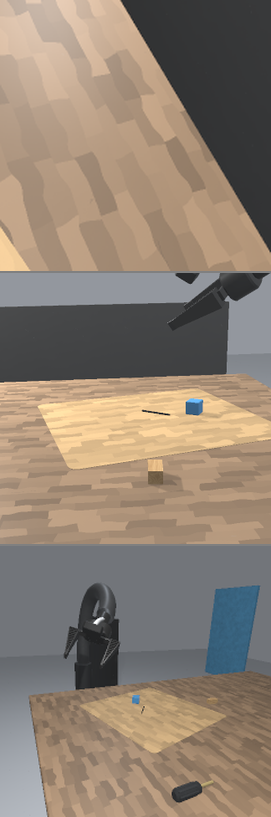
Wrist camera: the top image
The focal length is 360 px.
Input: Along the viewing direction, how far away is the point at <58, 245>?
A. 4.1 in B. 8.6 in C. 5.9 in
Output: B.
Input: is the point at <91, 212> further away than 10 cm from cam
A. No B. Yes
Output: B.
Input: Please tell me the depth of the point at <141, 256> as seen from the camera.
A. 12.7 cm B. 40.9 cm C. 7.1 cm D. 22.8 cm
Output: D.
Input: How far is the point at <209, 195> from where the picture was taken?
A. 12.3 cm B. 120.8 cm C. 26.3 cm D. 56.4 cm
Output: C.
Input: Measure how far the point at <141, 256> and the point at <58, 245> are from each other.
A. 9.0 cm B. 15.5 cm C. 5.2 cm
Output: C.
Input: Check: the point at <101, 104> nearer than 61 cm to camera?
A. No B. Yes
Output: B.
